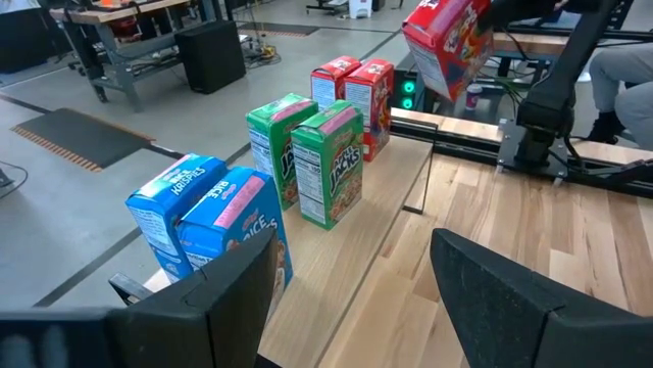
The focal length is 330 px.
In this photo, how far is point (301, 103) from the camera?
0.365 m

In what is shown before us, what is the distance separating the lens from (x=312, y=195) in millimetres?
360

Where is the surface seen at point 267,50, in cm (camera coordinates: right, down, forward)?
(-75.7, -169.4, 410.4)

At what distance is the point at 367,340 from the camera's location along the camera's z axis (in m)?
0.425

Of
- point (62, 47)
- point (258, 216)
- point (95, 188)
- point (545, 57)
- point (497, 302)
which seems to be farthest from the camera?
point (62, 47)

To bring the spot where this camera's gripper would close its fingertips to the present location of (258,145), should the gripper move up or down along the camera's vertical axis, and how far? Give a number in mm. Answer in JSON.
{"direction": "up", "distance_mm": 64}

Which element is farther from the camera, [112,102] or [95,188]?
[112,102]

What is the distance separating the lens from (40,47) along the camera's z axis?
425.1 cm

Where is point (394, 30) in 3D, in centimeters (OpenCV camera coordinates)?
(98.4, -233.9, 492.0)

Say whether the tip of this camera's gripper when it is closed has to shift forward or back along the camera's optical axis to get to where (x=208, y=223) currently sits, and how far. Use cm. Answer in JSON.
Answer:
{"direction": "forward", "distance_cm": 10.8}

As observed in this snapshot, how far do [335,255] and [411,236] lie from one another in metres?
0.252

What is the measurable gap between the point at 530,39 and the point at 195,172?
173.6 cm

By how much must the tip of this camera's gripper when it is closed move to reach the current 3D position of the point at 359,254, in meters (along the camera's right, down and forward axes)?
(0.023, 0.052, 0.242)

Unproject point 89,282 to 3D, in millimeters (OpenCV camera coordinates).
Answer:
(-1154, 462, 1576)

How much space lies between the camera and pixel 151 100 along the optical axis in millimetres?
3331

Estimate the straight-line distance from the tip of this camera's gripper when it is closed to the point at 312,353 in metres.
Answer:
0.202

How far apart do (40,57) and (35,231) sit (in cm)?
372.5

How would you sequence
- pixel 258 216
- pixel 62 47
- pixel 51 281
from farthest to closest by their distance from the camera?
pixel 62 47 → pixel 51 281 → pixel 258 216

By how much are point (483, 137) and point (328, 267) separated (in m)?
0.624

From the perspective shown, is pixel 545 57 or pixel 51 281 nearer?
pixel 545 57

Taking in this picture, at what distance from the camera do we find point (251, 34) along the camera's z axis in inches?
188.35

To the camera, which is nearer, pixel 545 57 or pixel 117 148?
pixel 545 57

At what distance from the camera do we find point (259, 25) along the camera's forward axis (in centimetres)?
541.9

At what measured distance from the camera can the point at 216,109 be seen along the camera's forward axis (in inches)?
121.65

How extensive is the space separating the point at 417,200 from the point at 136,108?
3318 millimetres

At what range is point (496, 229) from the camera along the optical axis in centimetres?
56.4

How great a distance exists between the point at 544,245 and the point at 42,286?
6.722ft
